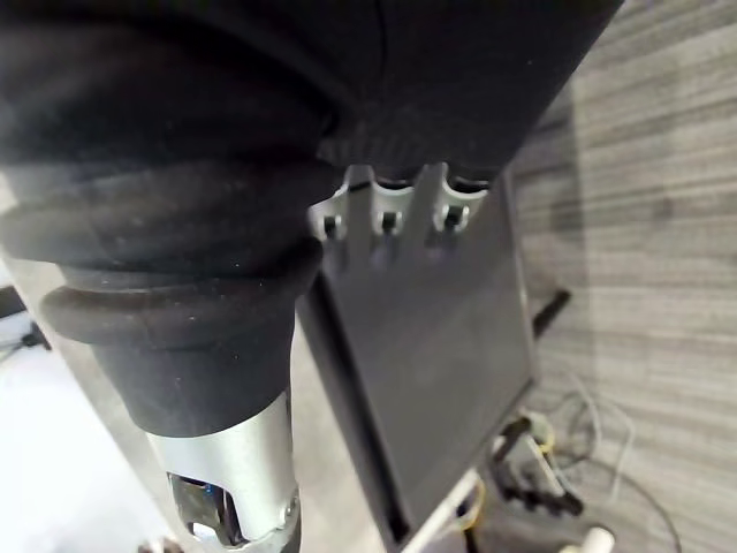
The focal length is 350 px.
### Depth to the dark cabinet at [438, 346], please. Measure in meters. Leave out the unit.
0.367

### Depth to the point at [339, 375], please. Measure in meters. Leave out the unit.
0.282

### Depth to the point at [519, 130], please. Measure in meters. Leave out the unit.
0.070

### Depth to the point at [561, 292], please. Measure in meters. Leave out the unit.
0.699

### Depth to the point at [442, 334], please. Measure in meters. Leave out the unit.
0.372

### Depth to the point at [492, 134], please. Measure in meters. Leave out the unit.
0.069

